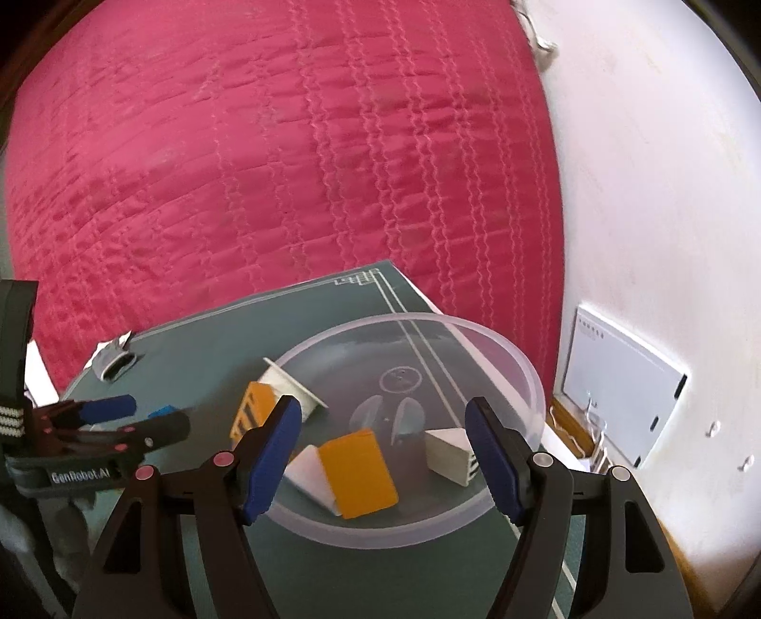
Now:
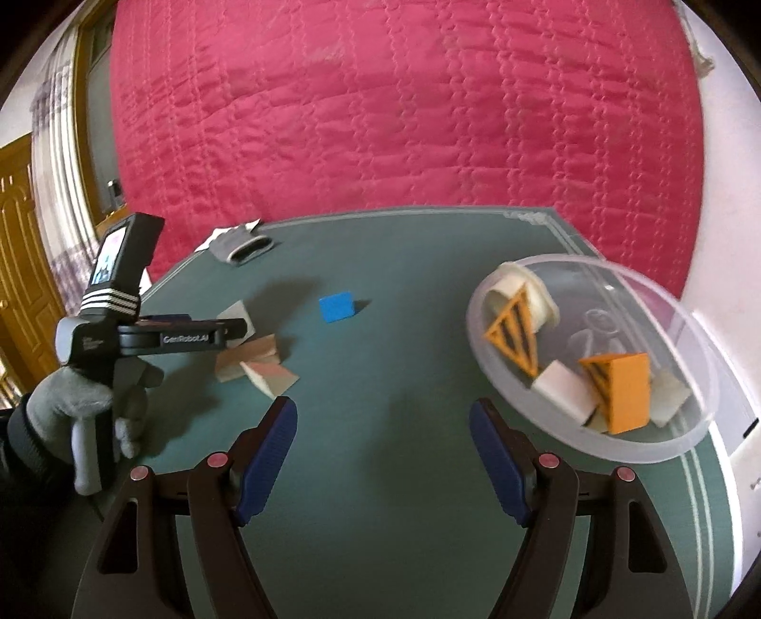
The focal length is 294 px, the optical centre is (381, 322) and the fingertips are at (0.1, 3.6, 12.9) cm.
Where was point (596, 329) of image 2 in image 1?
[389, 391]
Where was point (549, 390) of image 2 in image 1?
[295, 478]
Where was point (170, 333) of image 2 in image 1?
[57, 468]
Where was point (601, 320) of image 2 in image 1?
[399, 378]
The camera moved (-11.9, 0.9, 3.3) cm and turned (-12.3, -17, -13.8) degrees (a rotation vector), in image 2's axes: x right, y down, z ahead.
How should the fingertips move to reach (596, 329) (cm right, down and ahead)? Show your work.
Match in image 1: (389, 391)
Lens distortion: too large to triangulate
Estimated depth ≈ 21.0 cm
Right of the camera ≈ 19.1 cm
Down from the camera ≈ 0.6 cm
Offset = (right, down, depth) − fingertips = (19.1, 0.6, 21.0) − (0.1, 3.6, 12.9) = (19.0, -3.0, 8.1) cm
If I closed now, would that point be between the fingertips? no
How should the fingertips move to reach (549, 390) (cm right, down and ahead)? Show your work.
Match in image 1: (295, 478)
Lens distortion: too large to triangulate
Estimated depth ≈ 15.1 cm
Right of the camera ≈ 10.0 cm
Down from the camera ≈ 4.1 cm
Offset = (right, down, depth) − fingertips = (10.0, 4.1, 15.1) − (0.1, 3.6, 12.9) = (9.9, 0.5, 2.2) cm
If I closed now, would that point be between the fingertips? no
